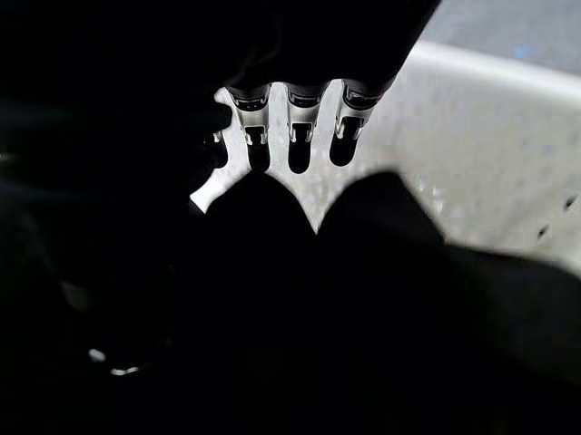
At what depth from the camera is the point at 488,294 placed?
0.067 metres

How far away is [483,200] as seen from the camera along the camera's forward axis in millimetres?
186

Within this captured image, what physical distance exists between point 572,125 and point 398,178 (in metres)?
0.094

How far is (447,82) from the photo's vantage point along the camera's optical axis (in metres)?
0.180

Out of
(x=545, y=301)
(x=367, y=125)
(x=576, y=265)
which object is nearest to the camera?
(x=545, y=301)

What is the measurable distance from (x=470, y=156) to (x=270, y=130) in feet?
0.525

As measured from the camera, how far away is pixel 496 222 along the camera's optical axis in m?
0.184

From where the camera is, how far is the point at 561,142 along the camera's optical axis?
156 mm

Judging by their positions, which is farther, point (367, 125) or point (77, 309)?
point (367, 125)

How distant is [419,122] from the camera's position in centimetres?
19.5

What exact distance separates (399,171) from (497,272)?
0.504ft

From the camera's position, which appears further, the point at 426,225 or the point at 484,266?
the point at 426,225

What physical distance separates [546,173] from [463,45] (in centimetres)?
28.4

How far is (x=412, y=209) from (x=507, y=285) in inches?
2.84

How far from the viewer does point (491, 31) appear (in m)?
0.337

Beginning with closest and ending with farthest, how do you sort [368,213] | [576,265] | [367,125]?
[368,213]
[576,265]
[367,125]

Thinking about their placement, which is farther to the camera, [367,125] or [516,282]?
[367,125]

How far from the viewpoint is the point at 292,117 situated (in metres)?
0.147

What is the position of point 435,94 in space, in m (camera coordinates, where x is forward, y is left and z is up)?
(0.185, -0.102, 0.088)

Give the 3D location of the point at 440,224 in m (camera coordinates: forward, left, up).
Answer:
(0.204, -0.116, 0.005)

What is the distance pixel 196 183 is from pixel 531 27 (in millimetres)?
461

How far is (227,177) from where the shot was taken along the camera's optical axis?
11.28 inches

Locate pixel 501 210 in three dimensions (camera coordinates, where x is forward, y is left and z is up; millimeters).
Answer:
(181, -142, 13)
